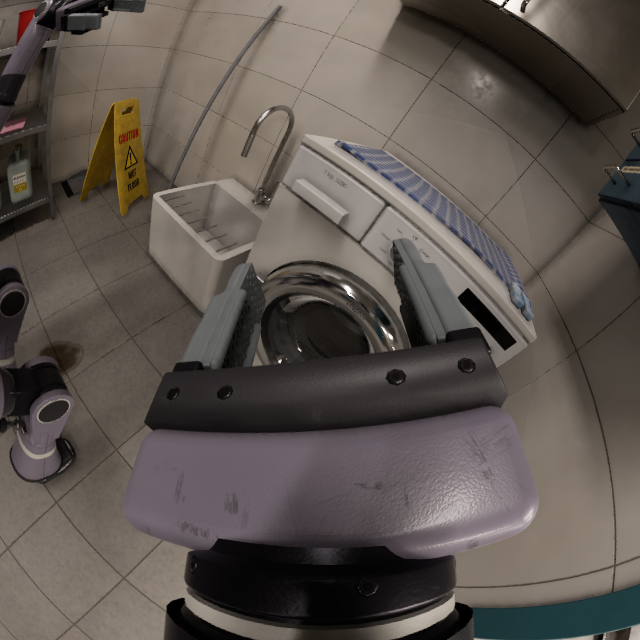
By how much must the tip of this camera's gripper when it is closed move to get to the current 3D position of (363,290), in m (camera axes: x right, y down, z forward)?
(0.083, -0.031, 0.384)

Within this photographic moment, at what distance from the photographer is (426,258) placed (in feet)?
1.498

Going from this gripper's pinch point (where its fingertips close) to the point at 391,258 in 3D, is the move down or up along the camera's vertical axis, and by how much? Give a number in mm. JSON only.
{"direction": "up", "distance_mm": 83}

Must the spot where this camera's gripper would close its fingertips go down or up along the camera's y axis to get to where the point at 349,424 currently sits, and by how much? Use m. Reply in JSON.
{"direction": "down", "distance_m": 0.049}

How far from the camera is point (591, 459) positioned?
0.745 feet

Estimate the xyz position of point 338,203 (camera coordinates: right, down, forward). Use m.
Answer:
(0.035, -0.222, 0.490)

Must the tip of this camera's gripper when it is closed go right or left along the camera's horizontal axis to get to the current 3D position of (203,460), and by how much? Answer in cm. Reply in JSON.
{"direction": "left", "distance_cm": 2.9}

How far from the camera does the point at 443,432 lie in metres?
0.047

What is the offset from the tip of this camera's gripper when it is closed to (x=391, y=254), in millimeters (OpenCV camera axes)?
(124, -89, 316)

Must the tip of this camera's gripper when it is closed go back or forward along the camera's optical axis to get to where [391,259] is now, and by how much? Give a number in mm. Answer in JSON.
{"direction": "forward", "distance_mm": 320}

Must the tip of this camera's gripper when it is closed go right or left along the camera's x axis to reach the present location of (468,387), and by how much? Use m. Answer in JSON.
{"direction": "right", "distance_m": 0.031}

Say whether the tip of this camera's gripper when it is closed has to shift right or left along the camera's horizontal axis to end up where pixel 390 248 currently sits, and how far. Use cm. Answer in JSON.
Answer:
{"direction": "right", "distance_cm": 12.2}

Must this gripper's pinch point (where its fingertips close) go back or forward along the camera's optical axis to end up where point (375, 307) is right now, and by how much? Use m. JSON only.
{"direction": "forward", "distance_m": 0.378}

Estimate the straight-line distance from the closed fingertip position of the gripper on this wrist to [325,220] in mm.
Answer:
413

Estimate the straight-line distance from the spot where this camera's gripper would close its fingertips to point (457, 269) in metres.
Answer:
0.377

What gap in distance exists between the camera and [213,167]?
51.64 inches

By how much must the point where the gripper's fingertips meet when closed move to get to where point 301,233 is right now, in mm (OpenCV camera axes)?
(-43, -159, 418)

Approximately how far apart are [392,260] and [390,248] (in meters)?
0.022
